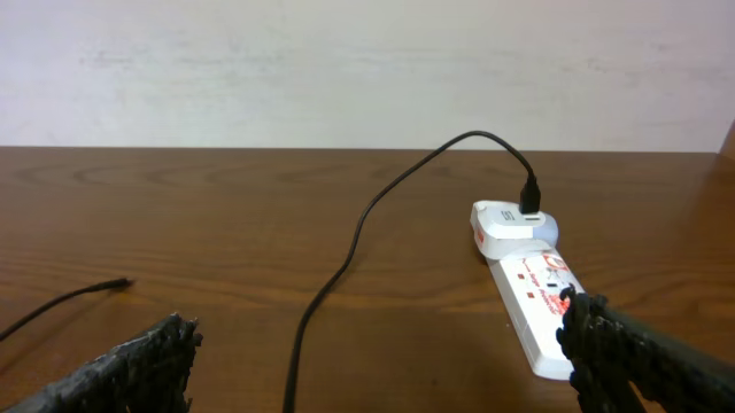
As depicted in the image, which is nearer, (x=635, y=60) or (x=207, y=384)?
(x=207, y=384)

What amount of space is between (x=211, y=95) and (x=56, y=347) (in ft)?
1.317

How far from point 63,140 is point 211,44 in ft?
1.063

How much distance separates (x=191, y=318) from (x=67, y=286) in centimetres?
13.7

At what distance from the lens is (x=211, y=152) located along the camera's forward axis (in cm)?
60.9

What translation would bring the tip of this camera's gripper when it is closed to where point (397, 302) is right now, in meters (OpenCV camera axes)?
(0.030, 0.051, 0.232)

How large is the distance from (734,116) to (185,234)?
802 mm

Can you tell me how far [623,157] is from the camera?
1.926 feet

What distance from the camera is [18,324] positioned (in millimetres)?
301

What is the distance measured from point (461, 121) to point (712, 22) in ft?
1.162

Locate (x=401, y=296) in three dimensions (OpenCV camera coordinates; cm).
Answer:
(3.3, 8.2, 33.4)

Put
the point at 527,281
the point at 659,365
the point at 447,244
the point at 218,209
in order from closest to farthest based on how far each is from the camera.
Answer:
the point at 659,365, the point at 527,281, the point at 447,244, the point at 218,209

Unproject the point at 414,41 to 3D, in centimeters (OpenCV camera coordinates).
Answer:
(7.1, -23.3, 53.0)

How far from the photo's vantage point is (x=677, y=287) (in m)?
0.342

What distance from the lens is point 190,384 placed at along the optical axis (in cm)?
26.0

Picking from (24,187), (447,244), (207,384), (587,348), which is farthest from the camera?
(24,187)

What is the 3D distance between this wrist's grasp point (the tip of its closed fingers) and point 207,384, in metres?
0.218

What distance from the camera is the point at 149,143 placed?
62.1cm

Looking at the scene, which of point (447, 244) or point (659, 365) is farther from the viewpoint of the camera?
point (447, 244)

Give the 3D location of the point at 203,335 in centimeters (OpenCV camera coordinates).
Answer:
(-12.8, 10.5, 29.7)

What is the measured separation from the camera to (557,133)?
1.948 feet

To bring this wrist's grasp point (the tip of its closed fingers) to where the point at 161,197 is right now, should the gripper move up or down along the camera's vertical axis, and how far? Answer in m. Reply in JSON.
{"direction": "up", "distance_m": 0.044}

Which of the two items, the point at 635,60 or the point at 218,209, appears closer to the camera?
the point at 218,209

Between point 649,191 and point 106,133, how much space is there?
2.712ft

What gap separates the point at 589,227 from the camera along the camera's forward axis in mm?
423

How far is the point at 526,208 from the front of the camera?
1.106 ft

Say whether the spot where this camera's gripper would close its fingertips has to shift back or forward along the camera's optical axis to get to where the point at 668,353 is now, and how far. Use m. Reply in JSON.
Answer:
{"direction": "back", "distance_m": 0.032}
